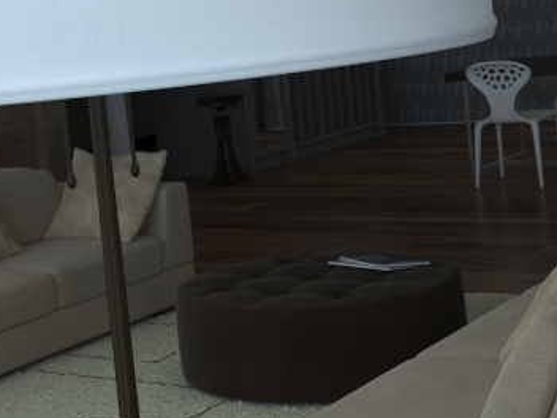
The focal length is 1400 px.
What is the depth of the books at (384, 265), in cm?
524.4
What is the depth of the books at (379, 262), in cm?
525.2
